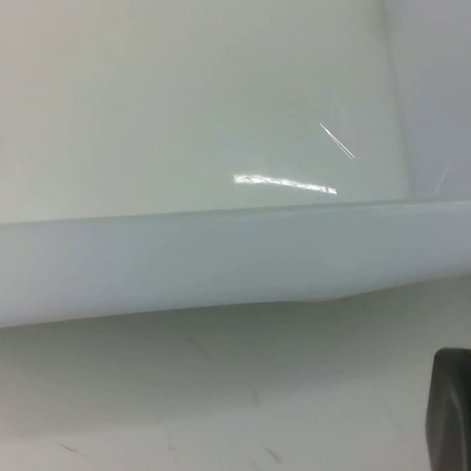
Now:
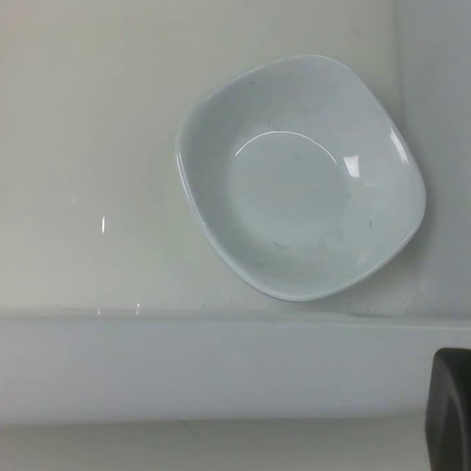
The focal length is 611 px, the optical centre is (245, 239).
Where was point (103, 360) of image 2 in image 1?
[85, 260]
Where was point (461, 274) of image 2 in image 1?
[454, 178]
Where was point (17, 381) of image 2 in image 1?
[6, 283]
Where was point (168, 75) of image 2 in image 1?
[146, 13]
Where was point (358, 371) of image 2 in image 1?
[333, 253]
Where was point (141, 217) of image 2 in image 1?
[133, 155]
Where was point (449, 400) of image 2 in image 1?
on the gripper
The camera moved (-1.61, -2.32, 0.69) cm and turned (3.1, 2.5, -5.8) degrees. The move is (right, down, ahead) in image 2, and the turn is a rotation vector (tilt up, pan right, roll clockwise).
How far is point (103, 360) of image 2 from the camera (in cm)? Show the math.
In image 1: (85, 260)
Lens distortion: small
Corrected for the turn = (85, 260) rotated by (-3.1, -2.5, 5.8) degrees = (53, 276)
Shift in y = 276 − 360 = -84 px
Pixels from centre = 276 − 239 = 37 px
Depth = (focal length × move down − pixels from centre × move ahead) ÷ shift = (611 × (-2.32) − 37 × 0.69) ÷ (-84) = (-1417.52 − 25.53) ÷ (-84) = -1443.05 ÷ (-84) = 17.2 cm
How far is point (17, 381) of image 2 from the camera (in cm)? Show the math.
In image 1: (6, 283)
Lens distortion: small
Corrected for the turn = (6, 283) rotated by (-3.1, -2.5, 5.8) degrees = (-31, 291)
Shift in y = 291 − 381 = -90 px
Pixels from centre = 291 − 239 = 52 px
Depth = (focal length × move down − pixels from centre × move ahead) ÷ shift = (611 × (-2.32) − 52 × 0.69) ÷ (-90) = (-1417.52 − 35.88) ÷ (-90) = -1453.4 ÷ (-90) = 16.1 cm
